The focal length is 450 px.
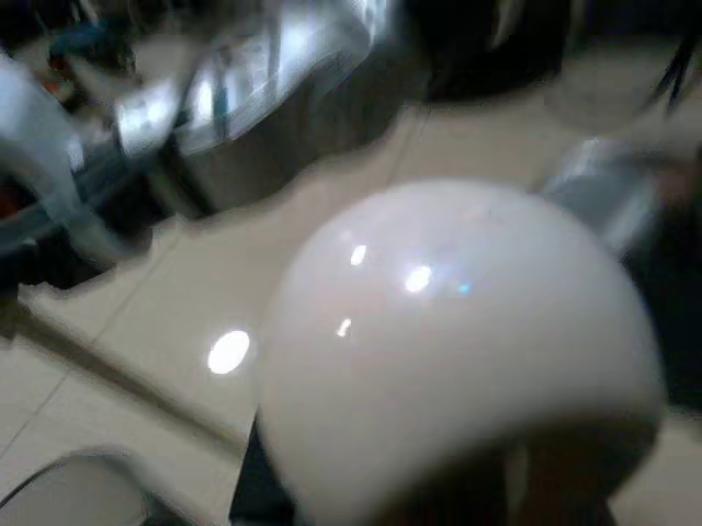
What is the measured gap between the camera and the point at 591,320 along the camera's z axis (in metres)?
0.068

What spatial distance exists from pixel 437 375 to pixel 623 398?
31 mm

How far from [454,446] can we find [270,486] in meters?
0.055

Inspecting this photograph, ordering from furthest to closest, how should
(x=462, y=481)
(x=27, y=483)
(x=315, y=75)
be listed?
(x=27, y=483), (x=315, y=75), (x=462, y=481)

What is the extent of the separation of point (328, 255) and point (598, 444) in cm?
5.2

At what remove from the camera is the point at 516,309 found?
0.215 feet

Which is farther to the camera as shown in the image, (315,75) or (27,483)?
(27,483)

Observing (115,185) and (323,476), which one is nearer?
(323,476)

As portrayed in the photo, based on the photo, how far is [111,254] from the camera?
24.6cm

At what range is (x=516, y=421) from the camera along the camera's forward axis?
0.207 ft

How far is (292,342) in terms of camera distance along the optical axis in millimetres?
75

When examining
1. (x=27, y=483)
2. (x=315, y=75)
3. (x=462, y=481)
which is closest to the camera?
(x=462, y=481)

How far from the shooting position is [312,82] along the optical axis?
0.219m

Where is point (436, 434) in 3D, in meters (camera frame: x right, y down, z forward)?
(0.012, 0.024, 0.062)

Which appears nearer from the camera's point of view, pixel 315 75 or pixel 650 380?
pixel 650 380

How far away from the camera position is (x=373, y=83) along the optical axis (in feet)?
0.787

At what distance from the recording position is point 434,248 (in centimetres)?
7.2

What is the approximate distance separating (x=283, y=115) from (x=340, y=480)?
189 millimetres

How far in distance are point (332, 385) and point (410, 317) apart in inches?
0.63

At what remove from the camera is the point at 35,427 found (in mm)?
867

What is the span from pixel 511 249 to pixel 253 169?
183mm

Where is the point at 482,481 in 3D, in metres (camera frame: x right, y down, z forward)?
(0.019, 0.032, 0.064)

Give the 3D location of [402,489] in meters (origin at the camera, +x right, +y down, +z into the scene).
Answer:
(0.007, 0.032, 0.064)
